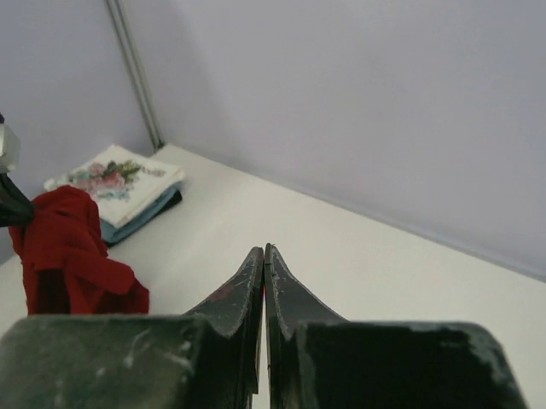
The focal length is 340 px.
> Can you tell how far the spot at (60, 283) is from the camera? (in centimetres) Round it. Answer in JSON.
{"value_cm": 43}
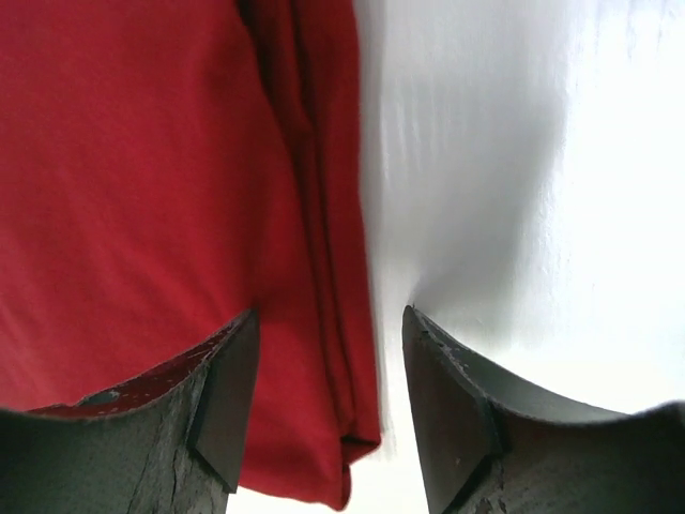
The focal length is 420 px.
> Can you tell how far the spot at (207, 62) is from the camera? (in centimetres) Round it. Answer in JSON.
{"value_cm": 12}
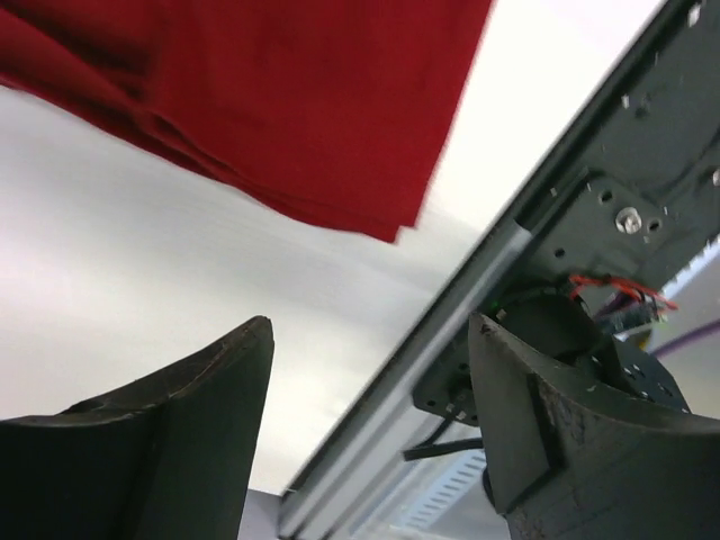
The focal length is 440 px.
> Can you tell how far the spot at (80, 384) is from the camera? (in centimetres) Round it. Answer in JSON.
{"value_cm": 29}
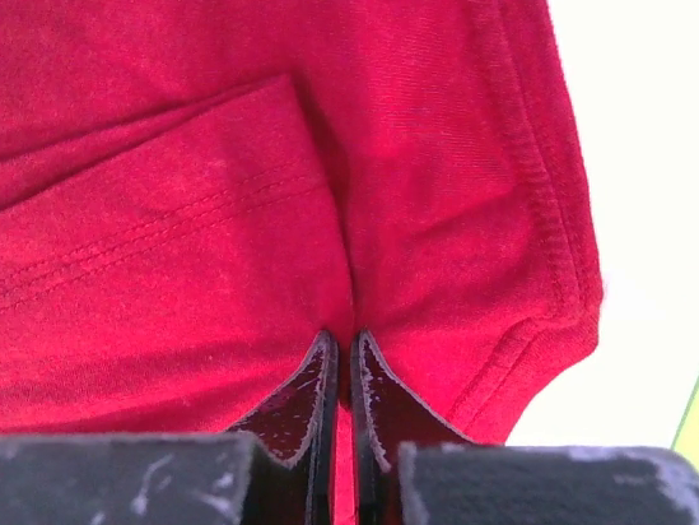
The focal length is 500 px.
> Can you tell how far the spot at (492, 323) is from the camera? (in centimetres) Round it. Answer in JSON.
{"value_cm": 14}
